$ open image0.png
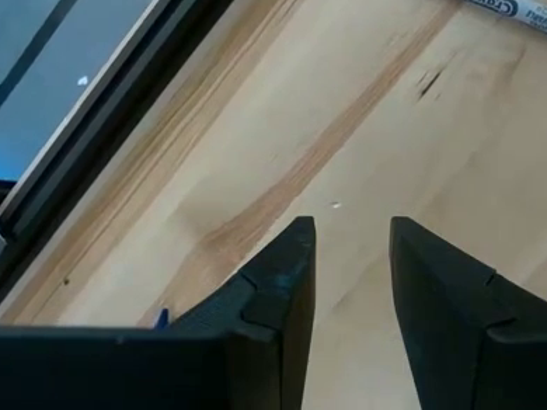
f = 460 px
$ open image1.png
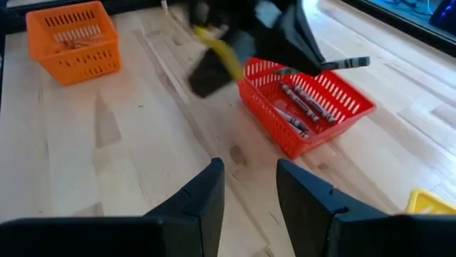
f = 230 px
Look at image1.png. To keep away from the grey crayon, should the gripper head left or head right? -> Left.
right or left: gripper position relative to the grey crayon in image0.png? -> Left.
